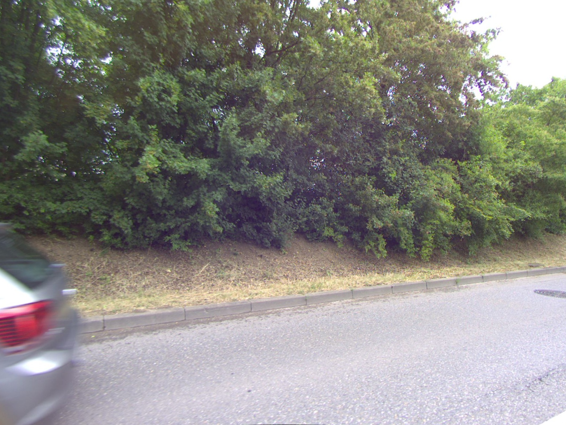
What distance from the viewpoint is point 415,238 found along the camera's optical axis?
32.7 ft

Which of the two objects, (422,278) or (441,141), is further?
(441,141)

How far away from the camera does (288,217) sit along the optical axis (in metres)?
9.03

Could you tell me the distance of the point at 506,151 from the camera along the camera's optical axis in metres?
11.9

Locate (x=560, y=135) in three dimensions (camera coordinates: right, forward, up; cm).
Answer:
(945, 1177, 251)

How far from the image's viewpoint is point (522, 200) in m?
11.9

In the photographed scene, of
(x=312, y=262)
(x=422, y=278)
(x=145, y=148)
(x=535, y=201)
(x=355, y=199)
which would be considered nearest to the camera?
(x=145, y=148)

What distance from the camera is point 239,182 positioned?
6587 millimetres

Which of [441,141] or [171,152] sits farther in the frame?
[441,141]

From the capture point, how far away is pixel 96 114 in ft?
18.9

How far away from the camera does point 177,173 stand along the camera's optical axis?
6981mm

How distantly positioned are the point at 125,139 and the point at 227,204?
2764 mm

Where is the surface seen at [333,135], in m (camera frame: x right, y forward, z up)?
(1.31, 9.10, 1.92)

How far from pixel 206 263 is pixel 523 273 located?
26.7 ft

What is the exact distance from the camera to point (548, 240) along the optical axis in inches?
567

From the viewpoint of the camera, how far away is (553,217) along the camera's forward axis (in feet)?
45.6

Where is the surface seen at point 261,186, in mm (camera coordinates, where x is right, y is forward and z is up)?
(-382, 6316, 447)

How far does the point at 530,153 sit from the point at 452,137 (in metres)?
2.94

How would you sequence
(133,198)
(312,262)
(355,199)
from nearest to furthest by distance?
(133,198) < (312,262) < (355,199)

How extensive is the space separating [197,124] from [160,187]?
1334 mm

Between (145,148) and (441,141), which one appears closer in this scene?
(145,148)

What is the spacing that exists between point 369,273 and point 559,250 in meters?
10.8

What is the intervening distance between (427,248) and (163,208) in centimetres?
758
